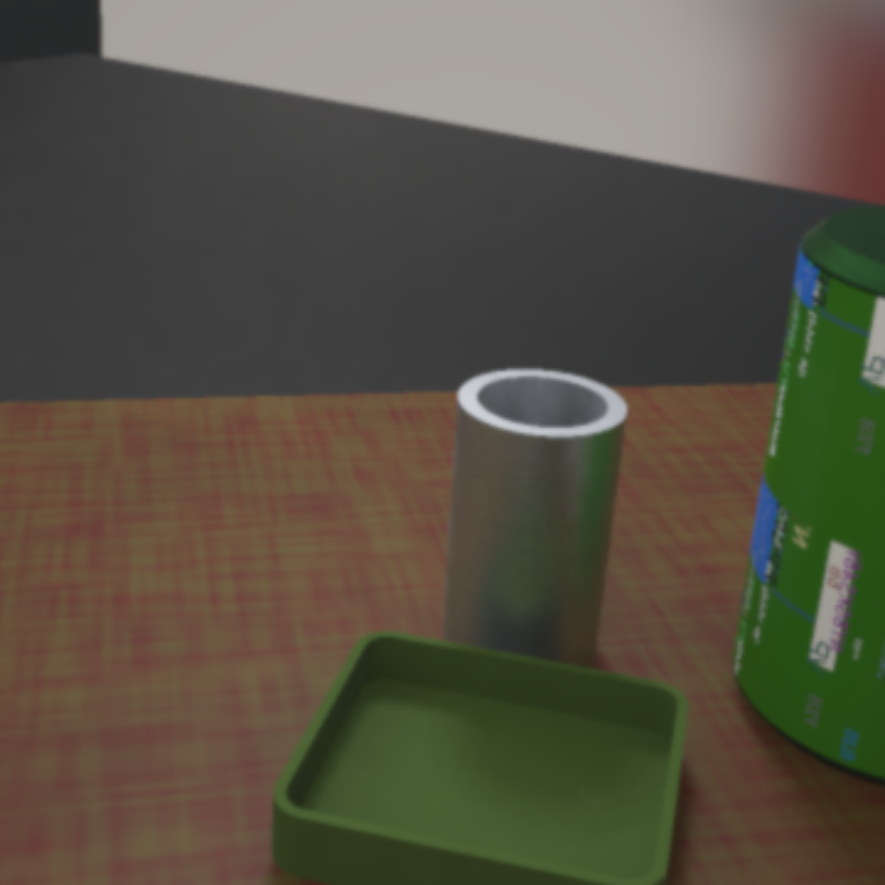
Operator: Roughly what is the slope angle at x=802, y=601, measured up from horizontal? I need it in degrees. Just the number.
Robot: 90
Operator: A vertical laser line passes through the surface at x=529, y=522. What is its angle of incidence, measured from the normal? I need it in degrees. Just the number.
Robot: 90
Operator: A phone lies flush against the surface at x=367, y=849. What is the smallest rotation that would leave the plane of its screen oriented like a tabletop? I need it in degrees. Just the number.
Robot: 90
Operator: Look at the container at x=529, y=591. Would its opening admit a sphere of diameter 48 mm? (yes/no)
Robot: no
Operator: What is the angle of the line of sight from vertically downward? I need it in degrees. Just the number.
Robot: 65
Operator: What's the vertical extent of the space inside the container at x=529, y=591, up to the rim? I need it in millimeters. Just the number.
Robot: 55
